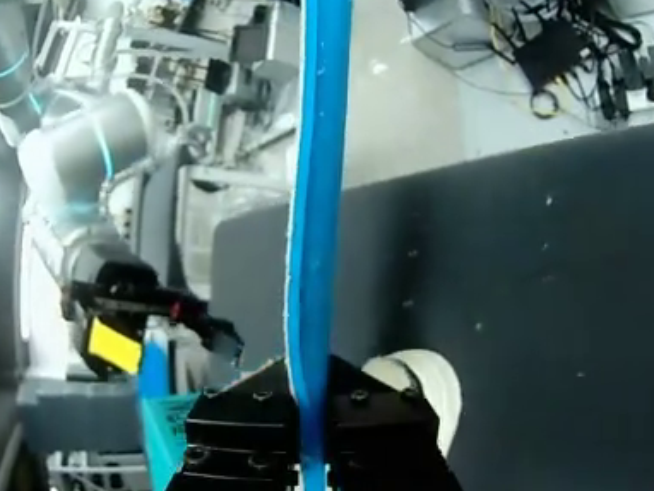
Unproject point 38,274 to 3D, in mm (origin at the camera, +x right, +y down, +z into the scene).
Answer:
(-3675, 417, 3548)

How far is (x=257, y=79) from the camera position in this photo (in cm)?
213.1

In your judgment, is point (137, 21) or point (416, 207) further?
point (137, 21)

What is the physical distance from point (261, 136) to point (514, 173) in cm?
211.1

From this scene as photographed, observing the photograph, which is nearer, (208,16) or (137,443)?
(137,443)

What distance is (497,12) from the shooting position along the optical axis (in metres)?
0.70

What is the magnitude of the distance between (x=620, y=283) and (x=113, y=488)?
14.699 feet

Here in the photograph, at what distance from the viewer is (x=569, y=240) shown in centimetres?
19.0

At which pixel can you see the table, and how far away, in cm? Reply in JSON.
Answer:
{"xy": [606, 257], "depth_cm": 16.8}

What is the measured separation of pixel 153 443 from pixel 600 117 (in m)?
1.26

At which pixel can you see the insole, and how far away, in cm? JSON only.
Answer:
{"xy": [317, 151], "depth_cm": 7.1}

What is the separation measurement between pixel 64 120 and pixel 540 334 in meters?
0.49

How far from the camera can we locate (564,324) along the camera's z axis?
0.19 metres

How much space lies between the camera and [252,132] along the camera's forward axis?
7.517 ft

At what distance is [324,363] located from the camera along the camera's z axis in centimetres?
8.6

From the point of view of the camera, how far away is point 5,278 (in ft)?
10.61

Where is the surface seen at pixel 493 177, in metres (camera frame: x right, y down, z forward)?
(0.121, -0.048, 0.239)

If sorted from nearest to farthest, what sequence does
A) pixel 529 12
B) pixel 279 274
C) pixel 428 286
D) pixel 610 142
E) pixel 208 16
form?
1. pixel 610 142
2. pixel 428 286
3. pixel 279 274
4. pixel 529 12
5. pixel 208 16

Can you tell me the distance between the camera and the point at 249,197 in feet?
6.76
